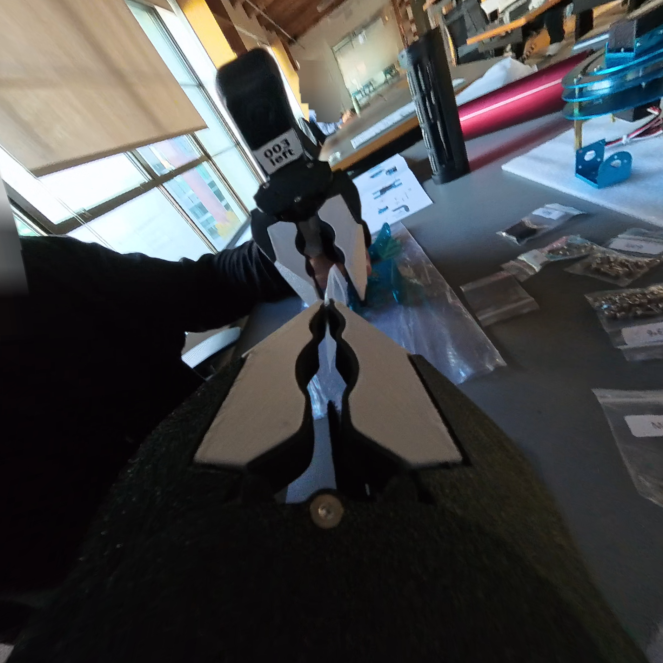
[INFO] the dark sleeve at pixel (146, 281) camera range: 40.7 centimeters
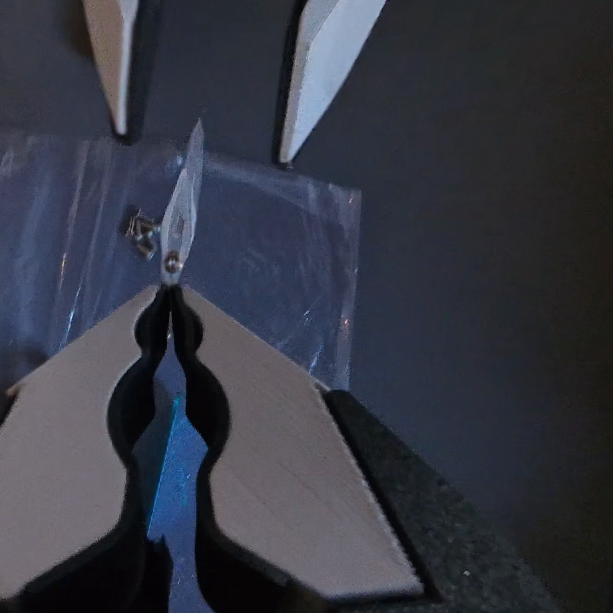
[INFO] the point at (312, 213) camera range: 25.2 centimeters
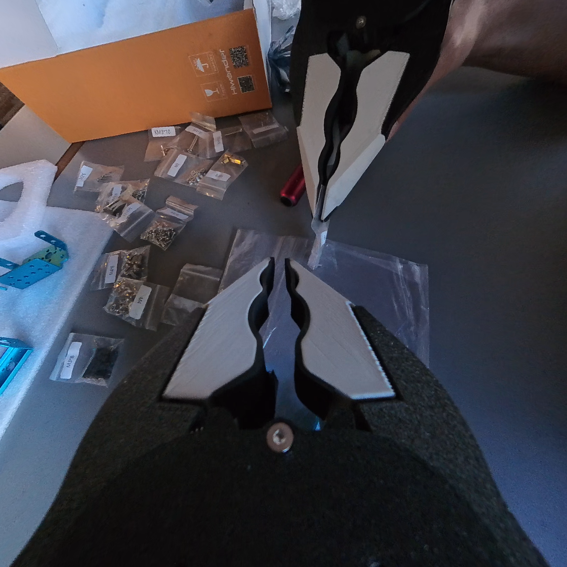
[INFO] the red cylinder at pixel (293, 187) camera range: 22.7 centimeters
